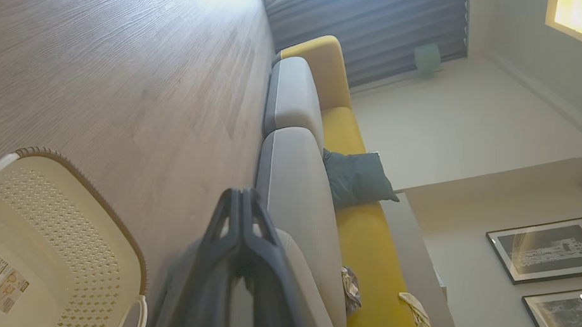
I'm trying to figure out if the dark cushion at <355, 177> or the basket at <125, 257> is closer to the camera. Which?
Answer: The nearer one is the basket.
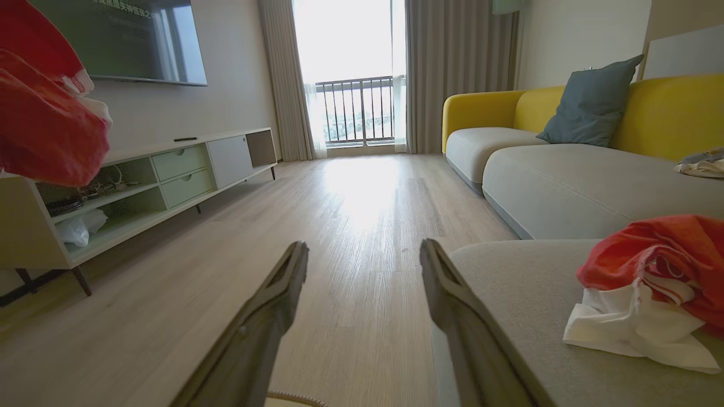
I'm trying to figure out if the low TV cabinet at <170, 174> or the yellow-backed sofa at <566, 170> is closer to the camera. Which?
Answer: The nearer one is the yellow-backed sofa.
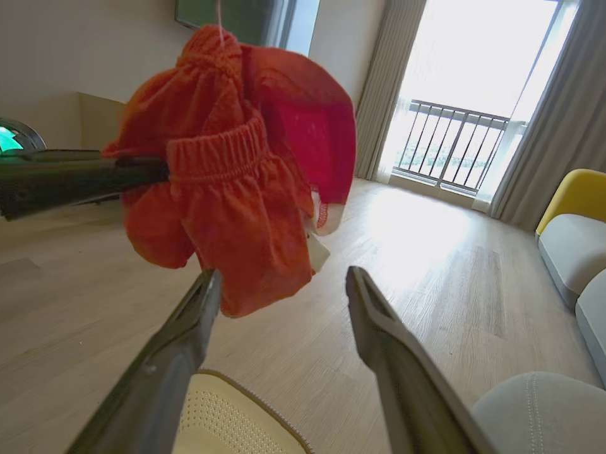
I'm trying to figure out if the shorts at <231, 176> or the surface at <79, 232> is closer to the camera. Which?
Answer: The nearer one is the shorts at <231, 176>.
